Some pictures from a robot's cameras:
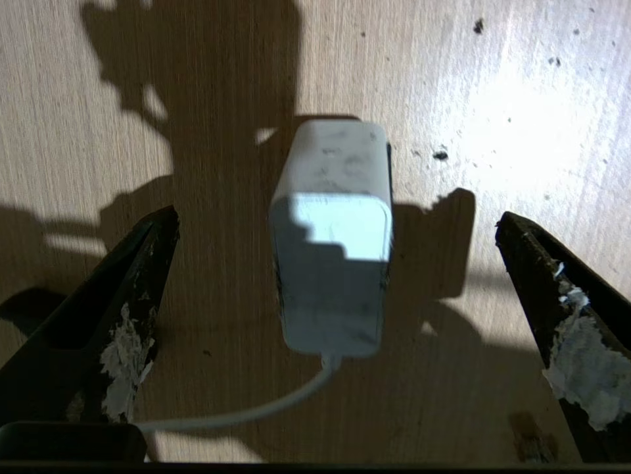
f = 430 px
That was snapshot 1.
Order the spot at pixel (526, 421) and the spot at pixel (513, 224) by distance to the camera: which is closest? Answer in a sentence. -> From the camera's viewpoint, the closer of the spot at pixel (526, 421) and the spot at pixel (513, 224) is the spot at pixel (513, 224).
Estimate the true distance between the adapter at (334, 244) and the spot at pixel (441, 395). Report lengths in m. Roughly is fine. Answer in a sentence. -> The adapter at (334, 244) and the spot at pixel (441, 395) are 0.11 m apart.
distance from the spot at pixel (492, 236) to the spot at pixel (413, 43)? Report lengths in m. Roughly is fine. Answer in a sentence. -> The spot at pixel (492, 236) and the spot at pixel (413, 43) sit about 0.07 m from each other.
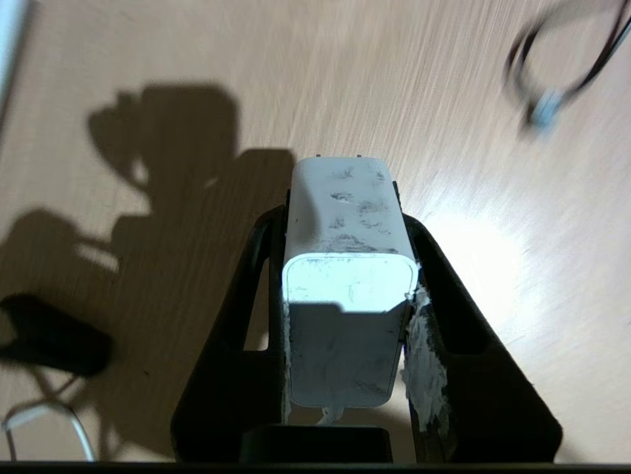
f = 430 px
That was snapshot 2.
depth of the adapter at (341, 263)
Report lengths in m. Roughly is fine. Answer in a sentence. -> The depth of the adapter at (341, 263) is 0.09 m.
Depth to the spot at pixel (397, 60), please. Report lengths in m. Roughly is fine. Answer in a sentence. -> Judging by eye, the spot at pixel (397, 60) is 0.22 m from the camera.
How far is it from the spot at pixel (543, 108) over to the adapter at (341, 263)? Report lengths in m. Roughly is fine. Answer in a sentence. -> The spot at pixel (543, 108) and the adapter at (341, 263) are 0.18 m apart.
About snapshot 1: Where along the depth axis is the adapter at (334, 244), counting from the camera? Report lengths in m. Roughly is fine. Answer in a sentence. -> The distance between the camera and the adapter at (334, 244) comes out to 0.11 m.
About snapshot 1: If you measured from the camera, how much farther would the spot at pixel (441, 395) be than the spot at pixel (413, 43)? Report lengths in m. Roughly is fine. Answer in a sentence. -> The spot at pixel (441, 395) sits deeper in the scene than the spot at pixel (413, 43), by 0.04 m.
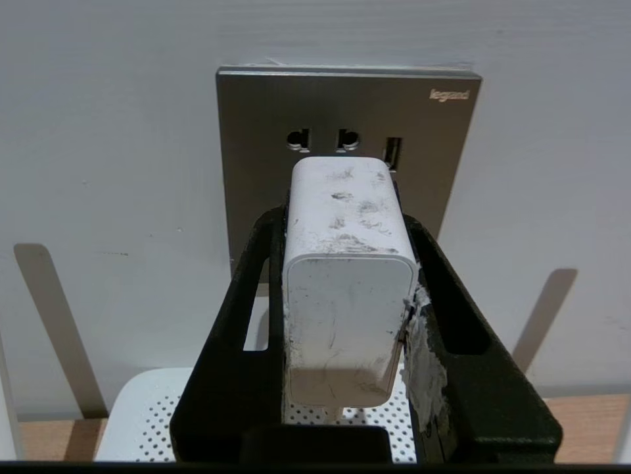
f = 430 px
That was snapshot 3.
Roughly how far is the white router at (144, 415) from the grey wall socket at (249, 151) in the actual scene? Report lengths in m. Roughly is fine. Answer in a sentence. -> The distance from the white router at (144, 415) to the grey wall socket at (249, 151) is 0.14 m.
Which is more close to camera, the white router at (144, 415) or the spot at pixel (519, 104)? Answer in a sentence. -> Of the white router at (144, 415) and the spot at pixel (519, 104), the one in front from the camera's view is the spot at pixel (519, 104).
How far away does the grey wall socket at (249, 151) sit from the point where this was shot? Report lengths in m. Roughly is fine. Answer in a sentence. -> Seen from the camera, the grey wall socket at (249, 151) lies at a depth of 0.15 m.
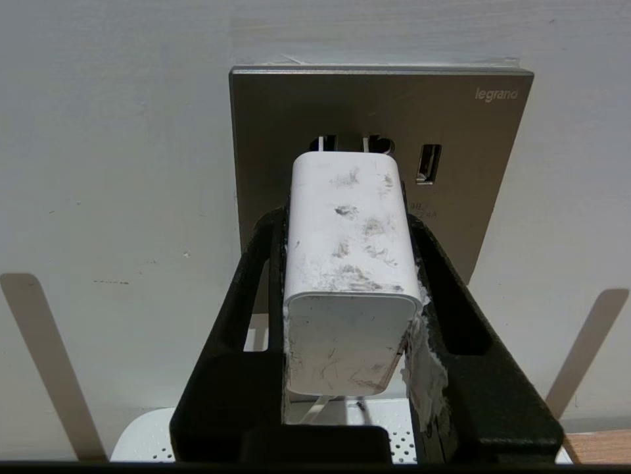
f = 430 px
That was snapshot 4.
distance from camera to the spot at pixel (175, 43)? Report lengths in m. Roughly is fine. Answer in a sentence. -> Along the camera's viewing axis, the spot at pixel (175, 43) is 0.12 m out.
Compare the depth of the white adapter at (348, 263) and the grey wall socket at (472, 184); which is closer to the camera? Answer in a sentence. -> In the comparison between the white adapter at (348, 263) and the grey wall socket at (472, 184), the closer to the camera is the white adapter.
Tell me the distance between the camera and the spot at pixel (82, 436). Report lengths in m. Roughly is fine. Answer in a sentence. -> The distance from the camera to the spot at pixel (82, 436) is 0.21 m.
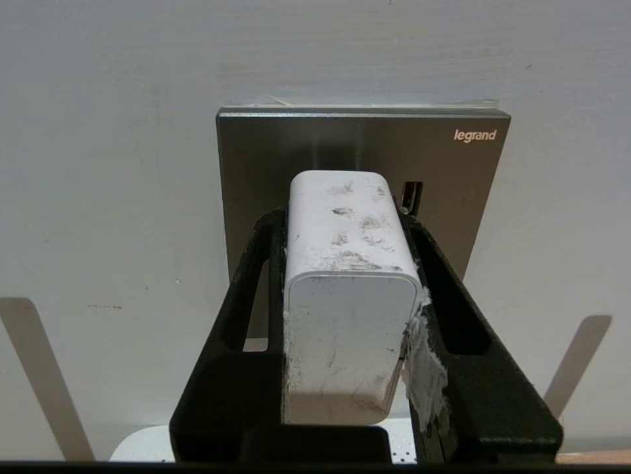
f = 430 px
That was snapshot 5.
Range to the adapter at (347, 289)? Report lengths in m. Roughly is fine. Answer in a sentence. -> From the viewpoint of this photo, the adapter at (347, 289) is 0.09 m away.
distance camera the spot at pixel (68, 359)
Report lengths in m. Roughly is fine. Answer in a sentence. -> The camera is separated from the spot at pixel (68, 359) by 0.18 m.
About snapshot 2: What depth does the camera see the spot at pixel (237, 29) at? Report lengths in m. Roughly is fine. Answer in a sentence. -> The z-distance from the camera to the spot at pixel (237, 29) is 0.22 m.
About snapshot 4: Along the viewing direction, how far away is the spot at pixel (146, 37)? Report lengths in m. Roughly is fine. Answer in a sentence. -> The distance from the camera to the spot at pixel (146, 37) is 0.12 m.
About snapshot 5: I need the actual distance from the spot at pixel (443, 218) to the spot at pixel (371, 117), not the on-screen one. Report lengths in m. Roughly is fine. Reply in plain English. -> Straight-line distance, the spot at pixel (443, 218) to the spot at pixel (371, 117): 0.04 m.
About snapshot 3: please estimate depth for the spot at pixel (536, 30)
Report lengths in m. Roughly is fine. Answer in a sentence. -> Measured from the camera, the spot at pixel (536, 30) is 0.14 m away.
